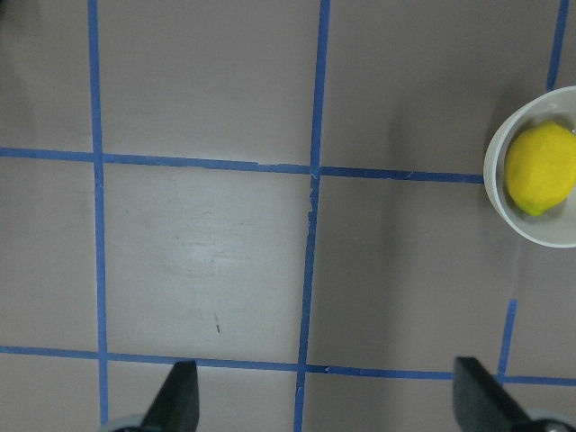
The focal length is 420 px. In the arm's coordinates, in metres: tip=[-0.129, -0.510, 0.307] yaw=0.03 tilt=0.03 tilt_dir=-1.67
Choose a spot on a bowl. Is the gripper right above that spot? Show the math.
Bowl: at (541, 231)
Where the gripper would land: (304, 228)
Gap right in the picture ≈ 0.240 m
Gap up in the picture ≈ -0.001 m
Picture right, in the arm's axes = (cos(yaw), sin(yaw)) = (cos(0.03), sin(0.03)) = (1.000, 0.030)
Picture up, in the arm's axes = (-sin(yaw), cos(yaw)) = (-0.030, 1.000)
Move = gap right × picture right + gap up × picture up = 0.240 × (1.000, 0.030) + (-0.001) × (-0.030, 1.000) = (0.240, 0.006) m
Target = tip + move = (-0.129, -0.510) + (0.240, 0.006) = (0.111, -0.504) m
Length of the move = √(0.240² + 0.006²) = 0.240 m
Lined up (within 0.02 m)? 0.240 ≥ 0.02, so no
